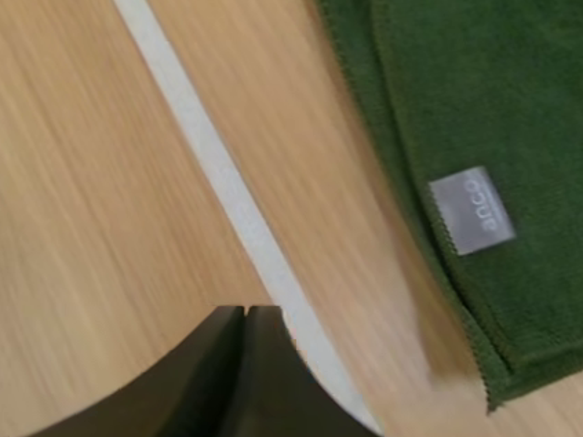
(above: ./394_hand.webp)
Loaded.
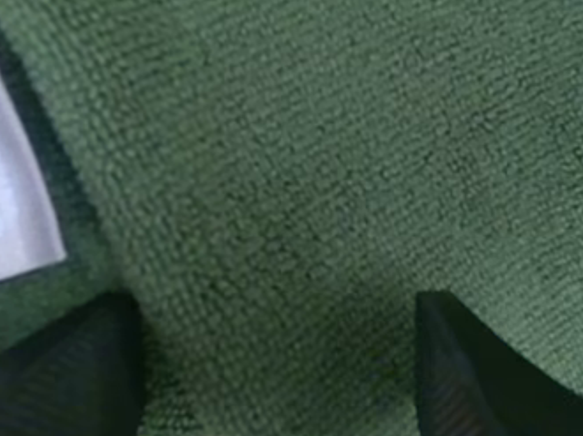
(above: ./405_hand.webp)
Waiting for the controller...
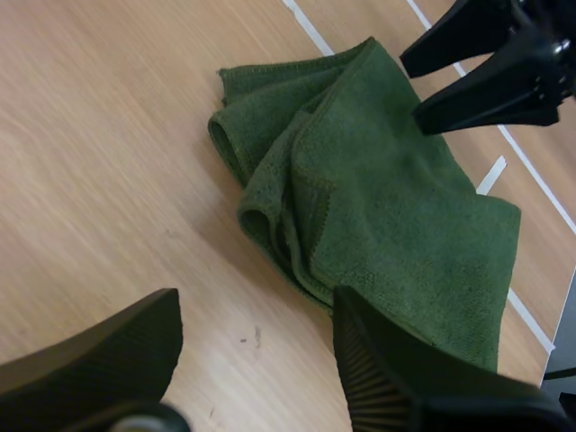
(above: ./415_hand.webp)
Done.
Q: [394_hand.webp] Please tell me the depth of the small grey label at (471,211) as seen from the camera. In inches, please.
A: 8.4 in
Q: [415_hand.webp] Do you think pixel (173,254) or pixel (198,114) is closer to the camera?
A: pixel (173,254)
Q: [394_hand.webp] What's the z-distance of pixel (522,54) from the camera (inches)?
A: 8.9 in
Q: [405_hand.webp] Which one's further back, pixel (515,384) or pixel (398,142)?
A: pixel (398,142)
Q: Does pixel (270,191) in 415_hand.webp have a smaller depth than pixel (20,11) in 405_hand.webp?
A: no
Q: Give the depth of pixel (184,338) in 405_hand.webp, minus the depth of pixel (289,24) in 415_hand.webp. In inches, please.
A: -7.7 in
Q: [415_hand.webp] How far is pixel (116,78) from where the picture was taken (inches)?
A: 8.6 in
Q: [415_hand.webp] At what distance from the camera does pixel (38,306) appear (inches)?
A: 6.5 in
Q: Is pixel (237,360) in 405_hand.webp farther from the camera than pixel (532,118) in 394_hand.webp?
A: no
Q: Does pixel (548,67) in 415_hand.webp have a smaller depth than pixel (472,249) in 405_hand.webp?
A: no
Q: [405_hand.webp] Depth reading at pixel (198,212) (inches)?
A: 4.5 in
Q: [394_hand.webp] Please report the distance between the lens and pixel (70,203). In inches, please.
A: 8.3 in
